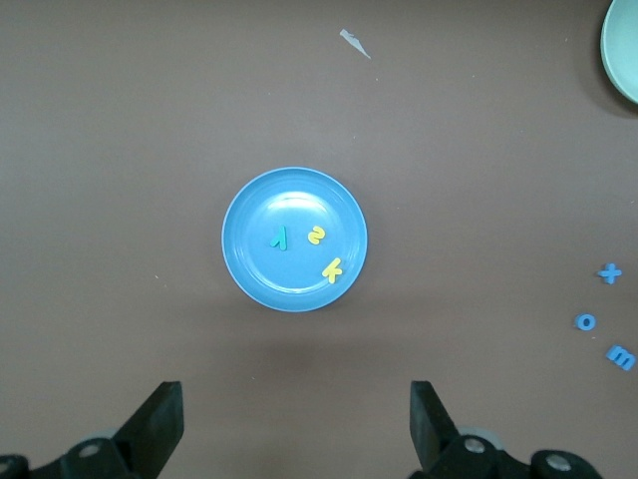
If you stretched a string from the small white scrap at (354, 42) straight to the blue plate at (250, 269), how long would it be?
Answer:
34.8 centimeters.
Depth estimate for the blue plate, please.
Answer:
54.3 centimeters.
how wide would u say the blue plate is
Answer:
19.8 centimeters.
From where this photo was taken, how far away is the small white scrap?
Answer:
53.3 centimeters.
